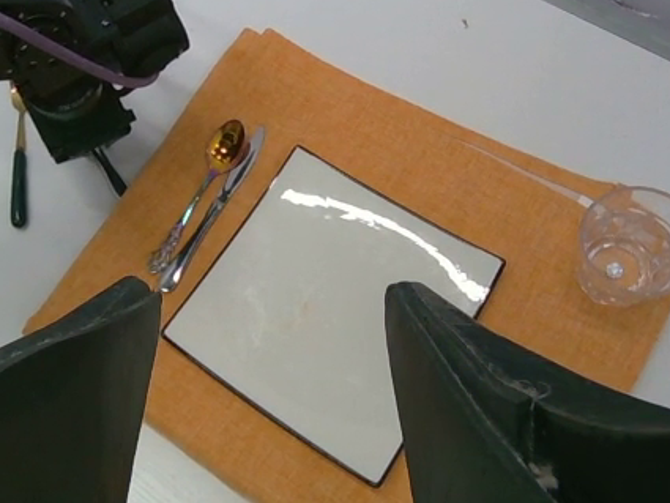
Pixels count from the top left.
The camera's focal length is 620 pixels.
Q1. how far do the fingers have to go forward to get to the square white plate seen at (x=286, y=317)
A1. Approx. 19.4 cm

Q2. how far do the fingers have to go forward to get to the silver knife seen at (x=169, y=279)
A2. Approx. 23.1 cm

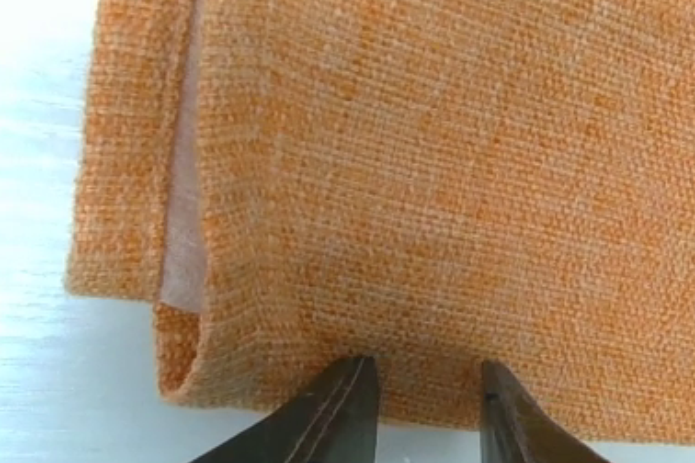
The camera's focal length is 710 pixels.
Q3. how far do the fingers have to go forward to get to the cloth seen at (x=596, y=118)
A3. Approx. 4.1 cm

